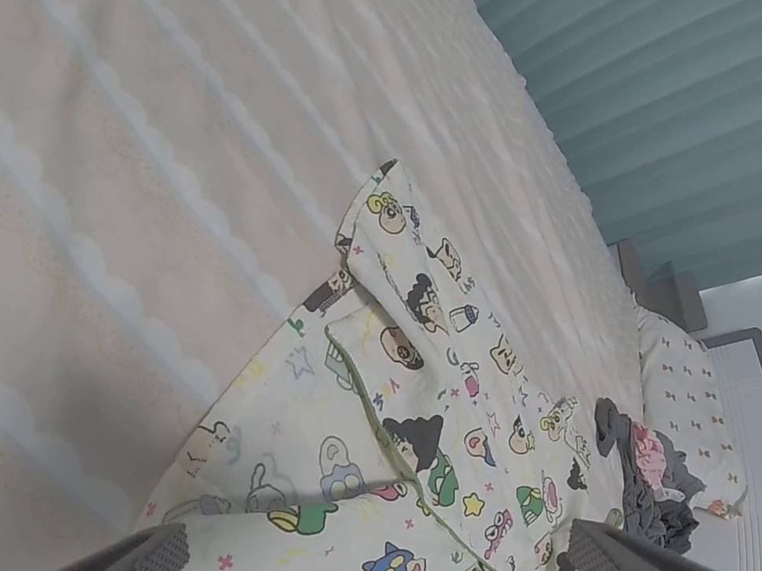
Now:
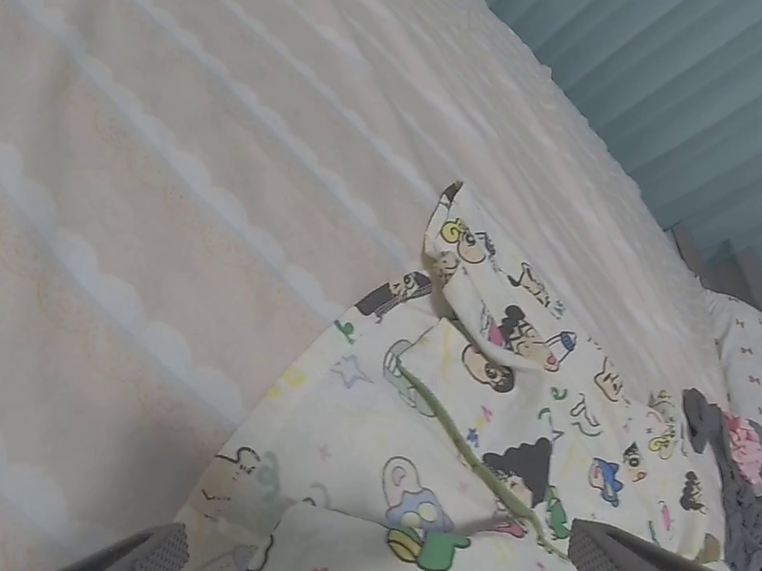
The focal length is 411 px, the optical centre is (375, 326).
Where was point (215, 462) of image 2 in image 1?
[197, 432]
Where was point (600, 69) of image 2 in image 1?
[575, 84]
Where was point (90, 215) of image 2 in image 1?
[100, 221]
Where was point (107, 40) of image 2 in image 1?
[116, 42]
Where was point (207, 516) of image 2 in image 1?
[189, 473]
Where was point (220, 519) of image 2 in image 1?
[197, 478]
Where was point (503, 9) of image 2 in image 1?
[490, 13]
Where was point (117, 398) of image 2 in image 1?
[121, 380]
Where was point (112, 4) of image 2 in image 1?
[121, 1]
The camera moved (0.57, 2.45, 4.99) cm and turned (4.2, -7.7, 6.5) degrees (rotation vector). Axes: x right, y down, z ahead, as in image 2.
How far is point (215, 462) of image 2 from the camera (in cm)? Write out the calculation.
Same point in image 1: (197, 432)
Lens distortion: too large to triangulate
Depth by eye: about 15.3 cm
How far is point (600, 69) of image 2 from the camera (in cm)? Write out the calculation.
Same point in image 1: (575, 84)
Lens distortion: too large to triangulate
Depth by eye: about 110.0 cm
